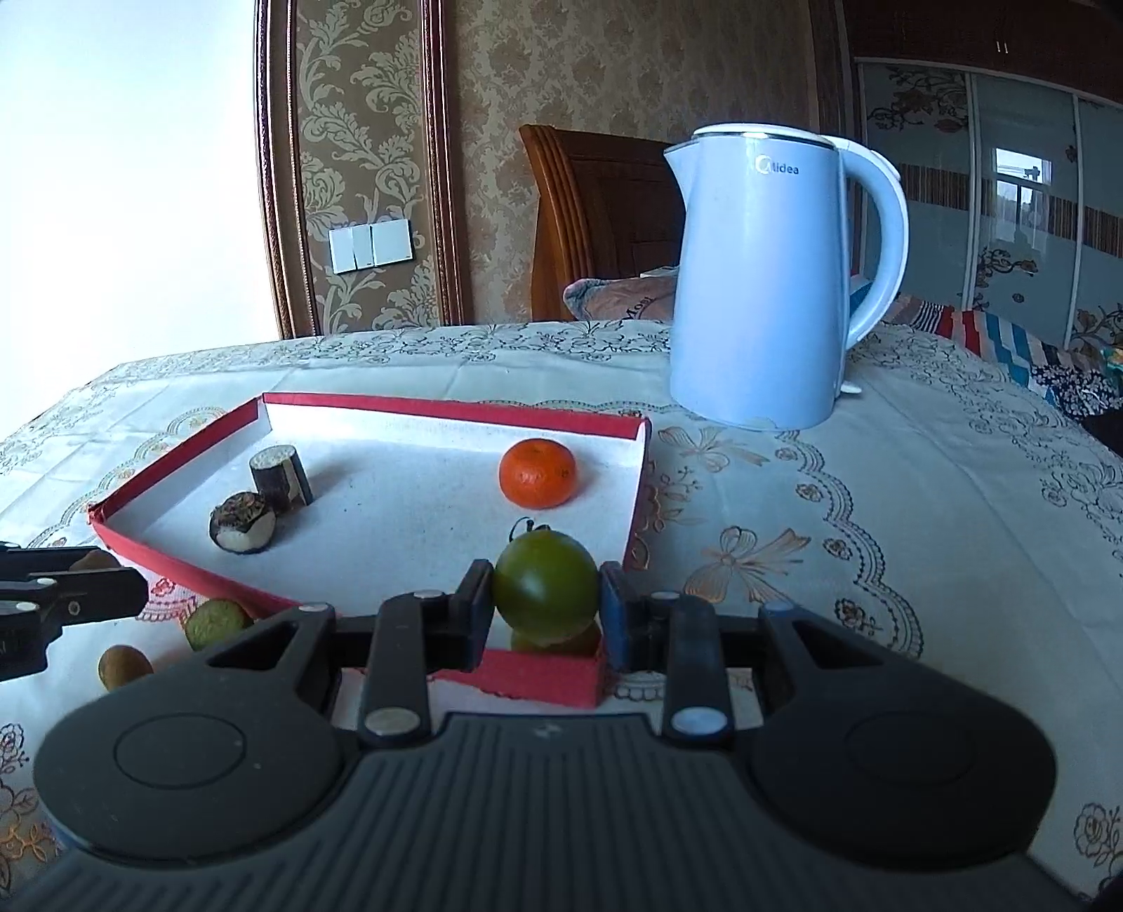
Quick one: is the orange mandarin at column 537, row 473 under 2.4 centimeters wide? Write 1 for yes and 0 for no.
0
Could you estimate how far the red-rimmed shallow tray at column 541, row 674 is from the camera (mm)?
171 millimeters
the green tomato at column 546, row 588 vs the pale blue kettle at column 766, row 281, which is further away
the pale blue kettle
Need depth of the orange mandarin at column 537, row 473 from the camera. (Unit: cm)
28.4 centimeters
